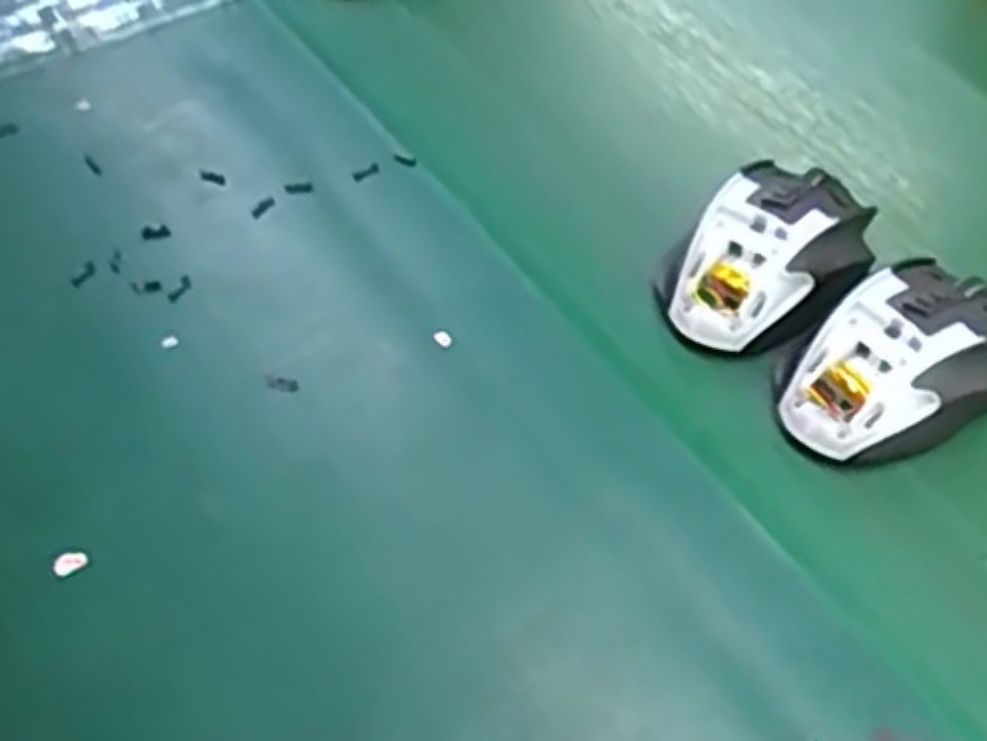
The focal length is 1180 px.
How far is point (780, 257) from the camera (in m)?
0.516
